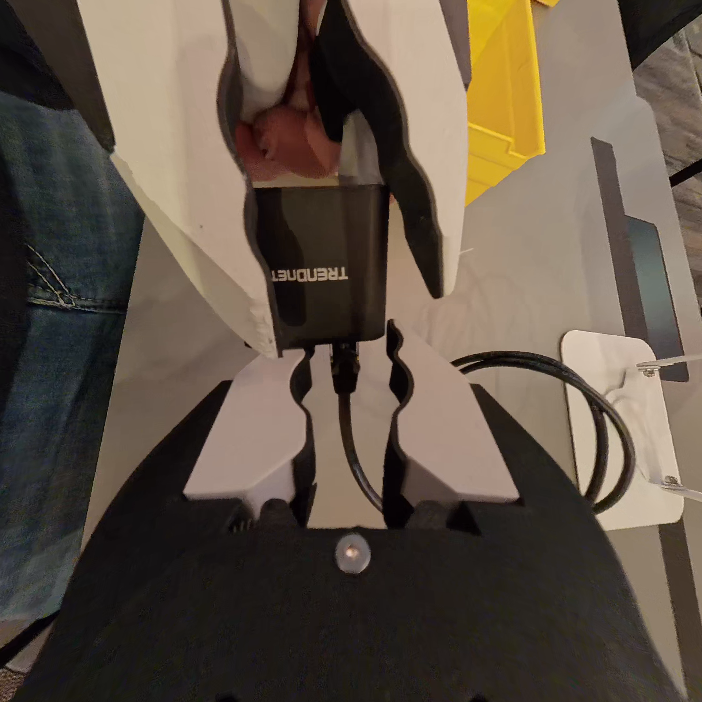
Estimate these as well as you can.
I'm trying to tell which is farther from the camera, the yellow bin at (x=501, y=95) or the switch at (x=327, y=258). the yellow bin
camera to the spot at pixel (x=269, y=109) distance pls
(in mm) 109 mm
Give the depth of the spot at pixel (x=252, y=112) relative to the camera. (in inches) 4.3 in
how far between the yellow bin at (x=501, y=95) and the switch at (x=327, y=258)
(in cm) 36.5 cm
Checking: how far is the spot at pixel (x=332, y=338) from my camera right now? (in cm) 10.3 cm
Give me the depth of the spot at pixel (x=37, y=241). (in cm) 22.4 cm
